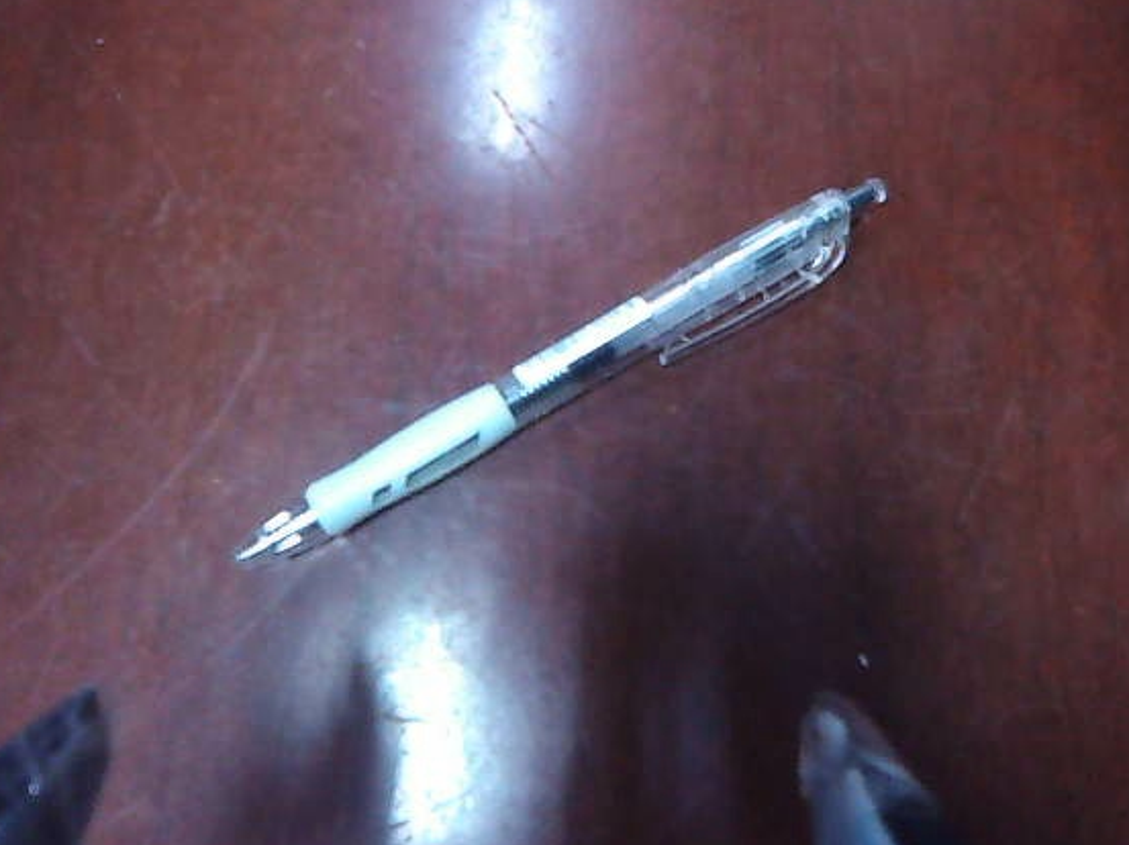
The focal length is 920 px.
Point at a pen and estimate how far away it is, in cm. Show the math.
Location: (754, 274)
Edges: (235, 554), (852, 222)
Apparent size = √((852 - 235)² + (554 - 222)²) = 701 px
Physical size ≈ 13.8 cm
Distance from the camera = focal length · physical size / apparent size = 920 · 13.8 / 701 = 18.1 cm
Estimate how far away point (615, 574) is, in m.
0.172
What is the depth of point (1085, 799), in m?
0.157
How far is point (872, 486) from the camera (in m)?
0.175
